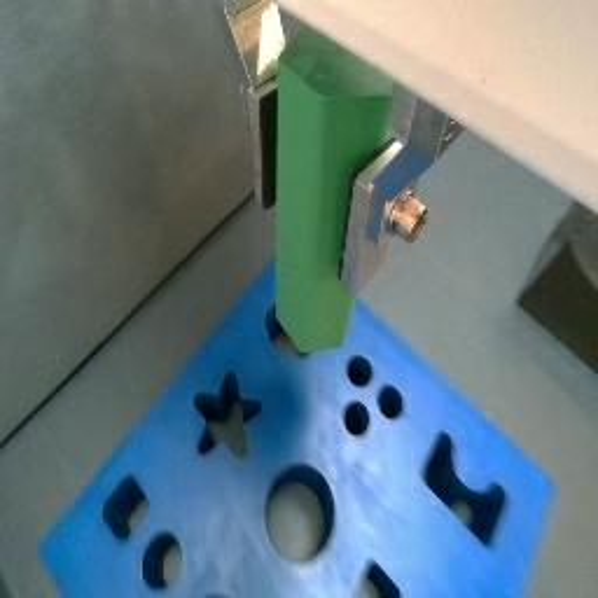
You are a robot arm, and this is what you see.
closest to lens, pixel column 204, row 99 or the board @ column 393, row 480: The board @ column 393, row 480
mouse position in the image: Not visible
